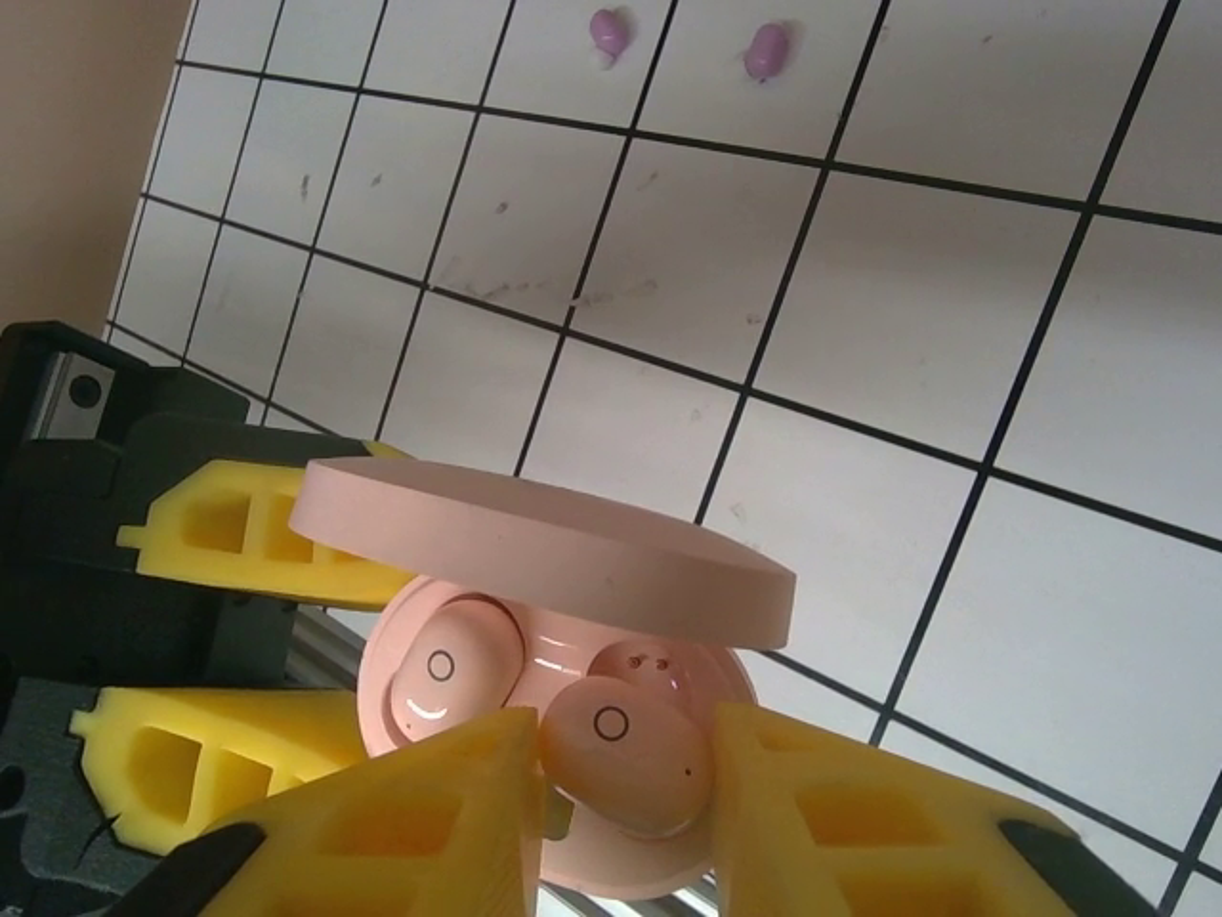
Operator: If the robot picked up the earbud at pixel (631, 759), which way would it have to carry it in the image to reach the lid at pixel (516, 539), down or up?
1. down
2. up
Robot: 2.
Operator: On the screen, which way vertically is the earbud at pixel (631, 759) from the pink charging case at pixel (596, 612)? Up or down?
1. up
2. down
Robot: 2.
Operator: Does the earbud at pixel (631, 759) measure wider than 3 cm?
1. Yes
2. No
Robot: 2.
